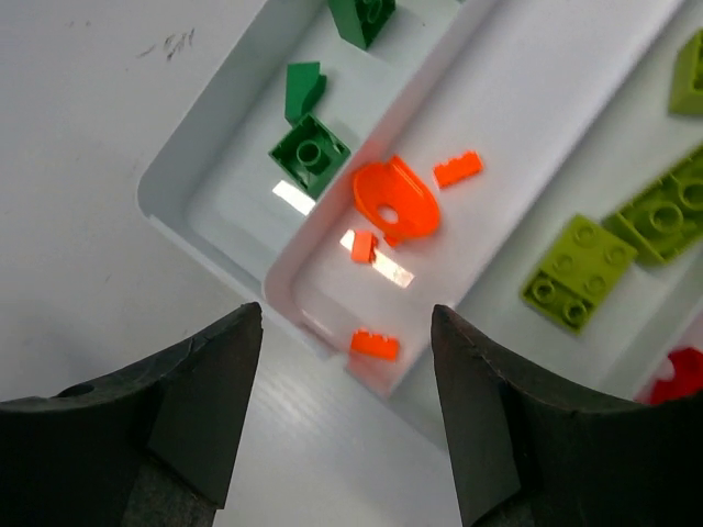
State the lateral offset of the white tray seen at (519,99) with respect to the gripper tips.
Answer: 89mm to the right.
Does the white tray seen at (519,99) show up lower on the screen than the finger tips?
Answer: No.
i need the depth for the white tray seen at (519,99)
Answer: 228mm.
